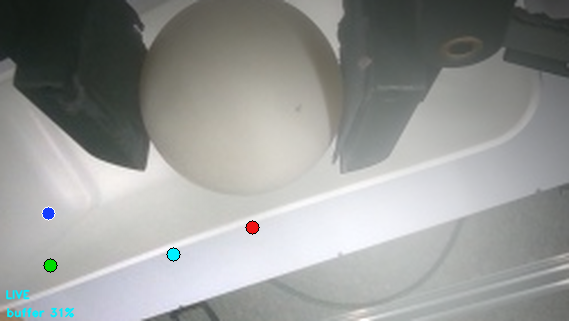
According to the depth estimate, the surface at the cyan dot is thirty-four centimetres from the camera.
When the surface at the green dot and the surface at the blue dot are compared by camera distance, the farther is the surface at the blue dot.
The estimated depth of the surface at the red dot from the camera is thirty-two centimetres.
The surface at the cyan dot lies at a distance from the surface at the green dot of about nine centimetres.
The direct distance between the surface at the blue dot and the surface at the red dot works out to thirteen centimetres.
